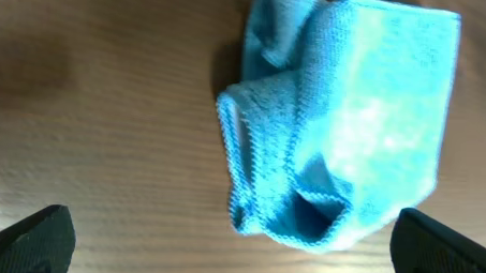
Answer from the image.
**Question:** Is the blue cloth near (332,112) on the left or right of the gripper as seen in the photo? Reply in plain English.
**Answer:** right

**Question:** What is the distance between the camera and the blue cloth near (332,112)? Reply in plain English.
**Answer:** Around 0.165 m.

